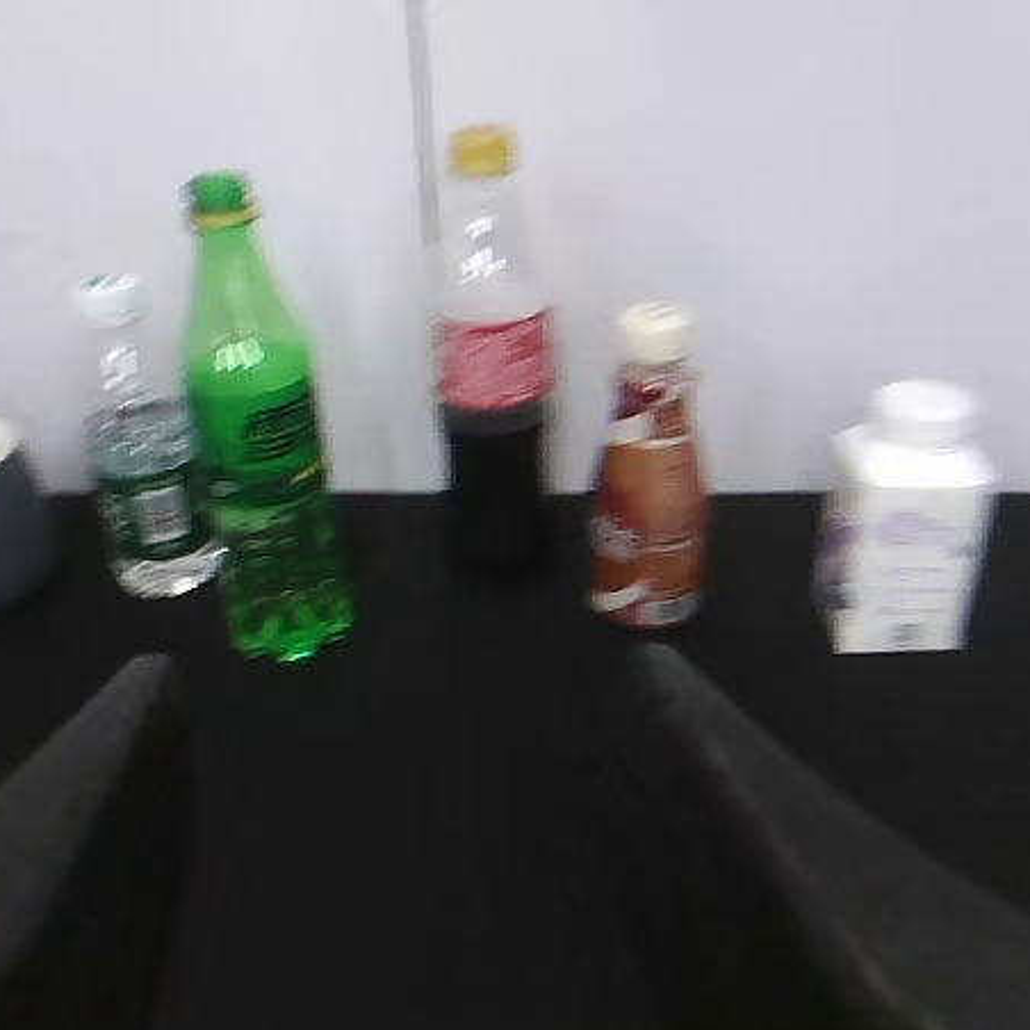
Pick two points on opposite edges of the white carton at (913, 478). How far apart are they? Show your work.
True span ~ 12.1 cm
Edges: (886, 652), (929, 380)
Span in pixels = sqrt((929 - 886)**2 + (652 - 380)**2) = 275 px
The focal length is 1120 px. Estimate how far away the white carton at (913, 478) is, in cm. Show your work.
Distance = focal length * true span / span in pixels = 1120 * 12.1 / 275 = 49.3 cm
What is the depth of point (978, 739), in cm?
44.8
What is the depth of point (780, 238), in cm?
57.1
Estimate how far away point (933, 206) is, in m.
0.553
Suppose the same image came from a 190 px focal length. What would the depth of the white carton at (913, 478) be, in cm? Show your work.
Distance = focal length * true span / span in pixels = 190 * 12.1 / 275 = 8.4 cm
